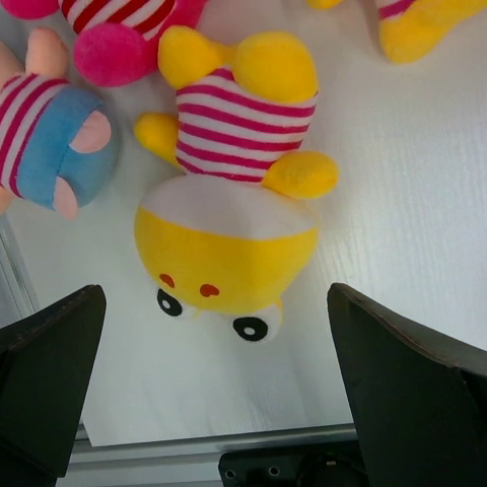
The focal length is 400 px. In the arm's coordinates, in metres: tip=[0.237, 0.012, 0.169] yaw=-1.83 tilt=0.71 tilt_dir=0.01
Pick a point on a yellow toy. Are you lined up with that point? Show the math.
Yellow toy: at (225, 232)
Where the gripper would land, going straight down: (248, 251)
Error right in the image ≈ -0.012 m
Error up in the image ≈ 0.010 m
Image right, in the arm's axes = (cos(yaw), sin(yaw)) = (cos(-1.83), sin(-1.83)) = (-0.256, -0.967)
Image up, in the arm's axes = (-sin(yaw), cos(yaw)) = (0.967, -0.256)
Move = error right × image right + error up × image up = -0.012 × (-0.256, -0.967) + 0.010 × (0.967, -0.256) = (0.013, 0.009) m
Target = tip + move = (0.237, 0.012) + (0.013, 0.009) = (0.250, 0.021) m
Length of the move = √(0.013² + 0.009²) = 0.016 m
Lined up (within 0.02 m)? 0.016 < 0.02, so yes
